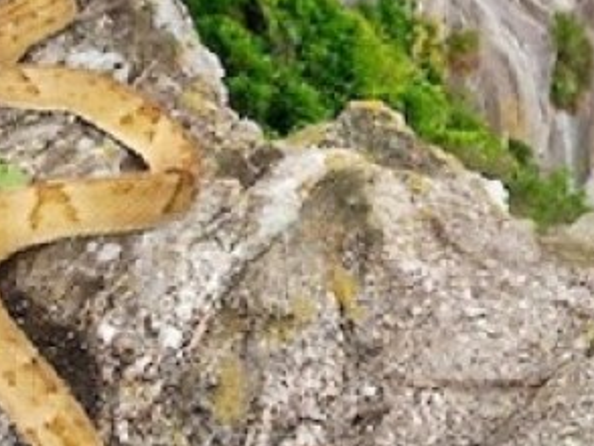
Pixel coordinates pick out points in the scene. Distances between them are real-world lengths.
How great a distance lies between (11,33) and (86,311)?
298 centimetres

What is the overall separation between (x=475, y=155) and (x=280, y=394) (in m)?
12.0

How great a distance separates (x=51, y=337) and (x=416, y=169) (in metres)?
3.49

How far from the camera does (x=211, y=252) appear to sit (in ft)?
24.9

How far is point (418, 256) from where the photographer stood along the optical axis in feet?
25.8

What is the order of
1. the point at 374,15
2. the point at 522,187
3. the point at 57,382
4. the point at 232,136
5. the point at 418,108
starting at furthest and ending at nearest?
the point at 374,15 → the point at 418,108 → the point at 522,187 → the point at 232,136 → the point at 57,382

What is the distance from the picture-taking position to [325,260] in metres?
7.66

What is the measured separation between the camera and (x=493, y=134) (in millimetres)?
26775

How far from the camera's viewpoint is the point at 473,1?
30.6 meters

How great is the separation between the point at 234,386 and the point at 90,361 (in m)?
0.90

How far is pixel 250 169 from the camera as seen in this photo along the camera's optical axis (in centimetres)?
836

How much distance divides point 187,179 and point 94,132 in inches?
46.0

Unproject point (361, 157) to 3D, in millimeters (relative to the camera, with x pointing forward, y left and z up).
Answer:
(8548, -497, 500)

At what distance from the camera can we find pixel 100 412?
22.6 ft

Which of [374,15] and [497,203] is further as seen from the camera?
[374,15]

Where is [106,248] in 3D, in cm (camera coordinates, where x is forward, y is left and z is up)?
(763, 123, -16)

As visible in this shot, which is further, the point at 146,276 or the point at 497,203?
the point at 497,203

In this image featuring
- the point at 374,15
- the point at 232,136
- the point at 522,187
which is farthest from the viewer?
the point at 374,15

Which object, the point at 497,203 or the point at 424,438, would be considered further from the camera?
the point at 497,203

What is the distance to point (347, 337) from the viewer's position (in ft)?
23.9

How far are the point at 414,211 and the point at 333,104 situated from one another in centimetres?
1161

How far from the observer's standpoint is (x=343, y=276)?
25.0ft

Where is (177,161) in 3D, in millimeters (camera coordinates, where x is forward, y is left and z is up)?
(7981, 813, 433)
